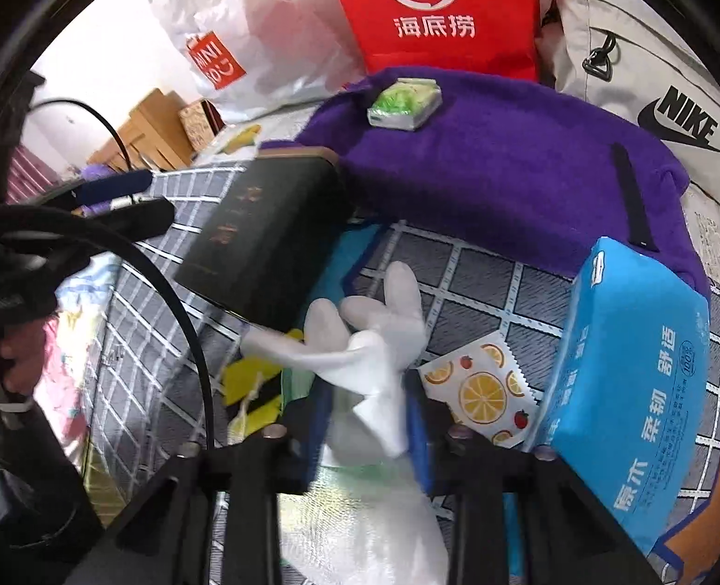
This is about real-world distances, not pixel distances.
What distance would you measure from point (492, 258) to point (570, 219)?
0.237 feet

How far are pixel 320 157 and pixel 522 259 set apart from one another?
0.145 meters

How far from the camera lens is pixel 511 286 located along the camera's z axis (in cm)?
15.9

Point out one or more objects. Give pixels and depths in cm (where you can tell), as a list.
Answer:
- blue tissue pack [640, 384]
- lemon-print sachet [486, 393]: 13.6 cm
- white glove [374, 355]: 10.2 cm

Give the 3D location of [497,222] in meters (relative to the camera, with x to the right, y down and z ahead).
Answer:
(0.080, -0.042, 0.149)

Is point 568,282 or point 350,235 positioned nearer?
point 568,282

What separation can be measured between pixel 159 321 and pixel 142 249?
6.18 inches

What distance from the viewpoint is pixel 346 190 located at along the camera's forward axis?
19.0 centimetres

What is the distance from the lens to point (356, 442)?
0.101 metres

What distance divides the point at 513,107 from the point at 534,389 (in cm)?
27.7

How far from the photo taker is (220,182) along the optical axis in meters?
0.288

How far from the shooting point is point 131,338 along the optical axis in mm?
241

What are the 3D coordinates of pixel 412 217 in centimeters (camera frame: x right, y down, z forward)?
(3.6, -5.2, 19.0)

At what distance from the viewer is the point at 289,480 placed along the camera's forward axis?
0.062 meters

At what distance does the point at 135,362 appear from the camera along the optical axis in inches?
8.82

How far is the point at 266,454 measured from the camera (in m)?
0.065

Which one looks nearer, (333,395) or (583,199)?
(333,395)

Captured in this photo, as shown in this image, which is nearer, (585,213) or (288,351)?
(288,351)
